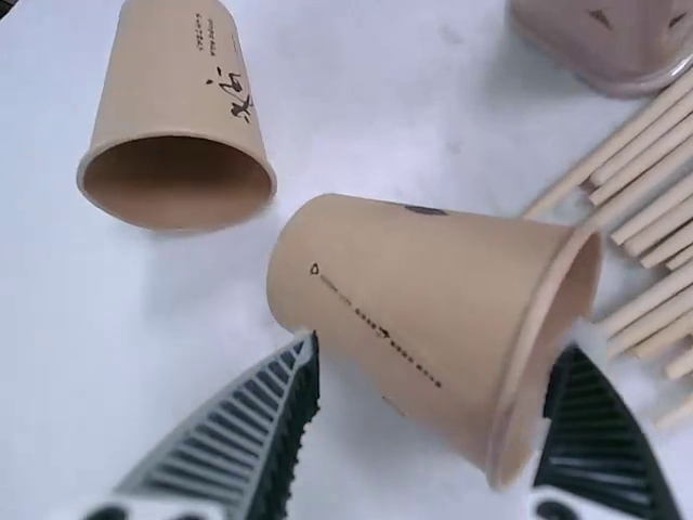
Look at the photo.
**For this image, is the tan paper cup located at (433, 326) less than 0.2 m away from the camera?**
Yes.

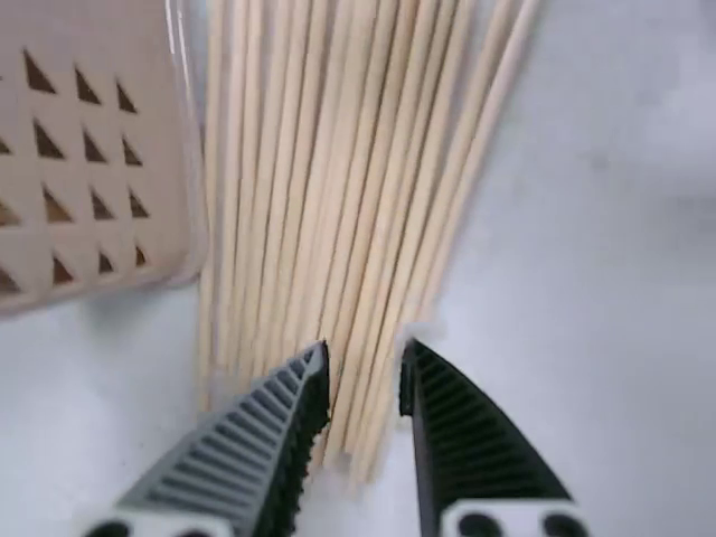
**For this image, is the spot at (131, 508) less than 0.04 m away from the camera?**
No.

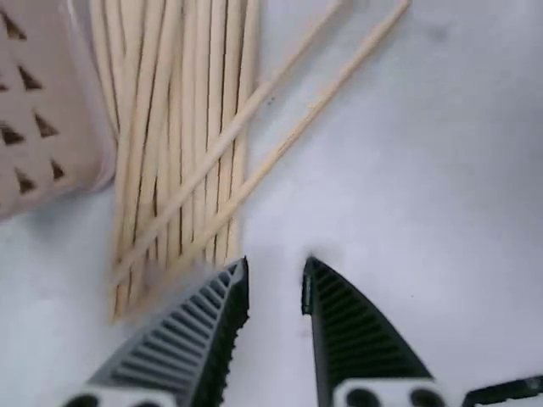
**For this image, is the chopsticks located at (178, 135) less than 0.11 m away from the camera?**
No.

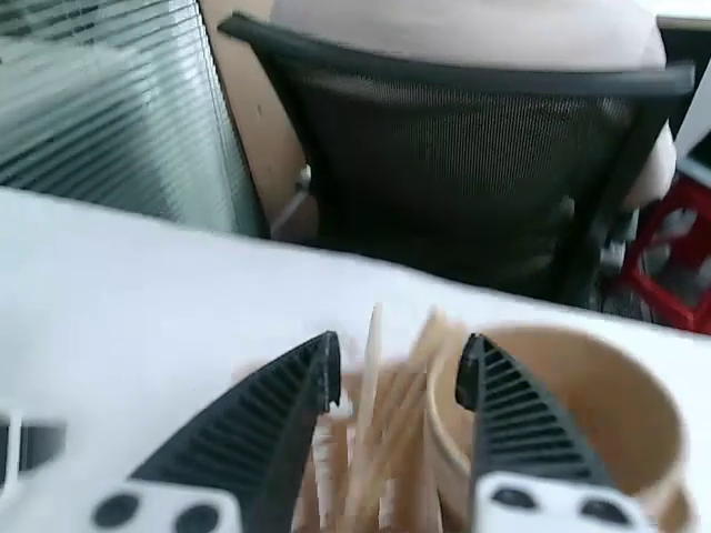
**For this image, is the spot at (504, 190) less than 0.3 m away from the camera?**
No.

